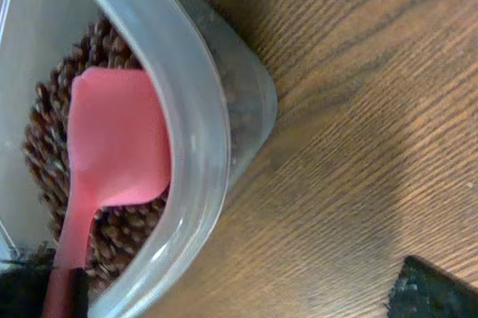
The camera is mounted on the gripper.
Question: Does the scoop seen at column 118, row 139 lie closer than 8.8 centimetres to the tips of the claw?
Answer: Yes.

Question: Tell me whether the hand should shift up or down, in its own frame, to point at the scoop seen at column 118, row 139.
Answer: Up.

